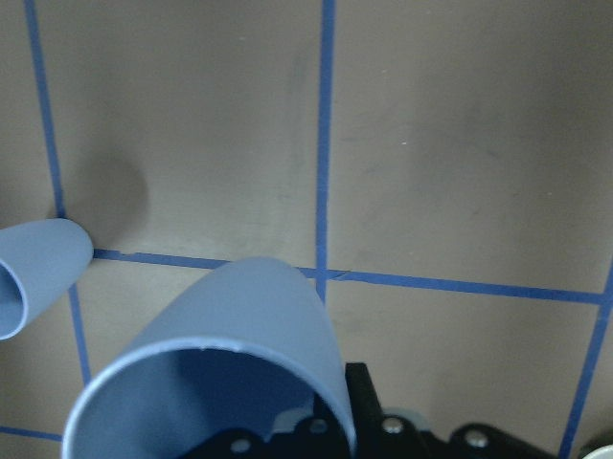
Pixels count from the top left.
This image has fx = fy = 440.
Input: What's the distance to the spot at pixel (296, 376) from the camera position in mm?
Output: about 196 millimeters
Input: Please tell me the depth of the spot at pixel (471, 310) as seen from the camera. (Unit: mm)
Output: about 384 millimeters
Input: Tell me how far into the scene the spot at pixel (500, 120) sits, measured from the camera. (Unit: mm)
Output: about 332 millimeters
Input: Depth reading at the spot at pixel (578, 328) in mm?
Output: about 375 millimeters
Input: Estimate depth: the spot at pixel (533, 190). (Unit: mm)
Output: about 344 millimeters
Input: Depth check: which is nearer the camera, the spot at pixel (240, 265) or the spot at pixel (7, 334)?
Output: the spot at pixel (240, 265)
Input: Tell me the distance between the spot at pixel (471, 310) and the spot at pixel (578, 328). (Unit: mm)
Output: about 89 millimeters
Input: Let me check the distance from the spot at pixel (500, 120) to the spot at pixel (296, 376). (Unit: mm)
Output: about 249 millimeters
